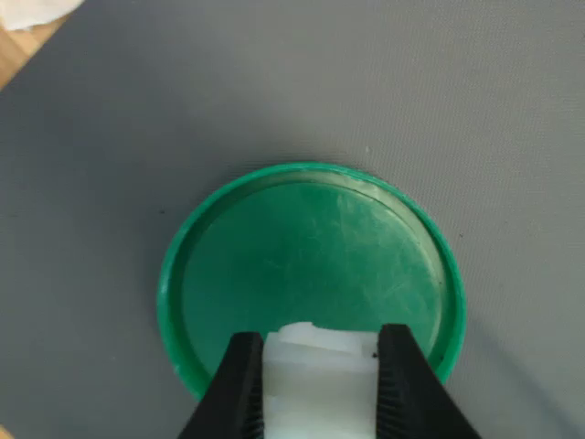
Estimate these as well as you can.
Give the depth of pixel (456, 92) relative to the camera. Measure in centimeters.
16.7 cm
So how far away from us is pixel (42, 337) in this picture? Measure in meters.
0.192 m
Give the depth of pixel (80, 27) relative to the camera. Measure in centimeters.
17.0 cm
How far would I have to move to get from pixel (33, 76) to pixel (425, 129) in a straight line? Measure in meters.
0.122 m
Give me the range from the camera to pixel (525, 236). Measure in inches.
6.9 in
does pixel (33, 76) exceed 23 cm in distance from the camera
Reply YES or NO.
NO
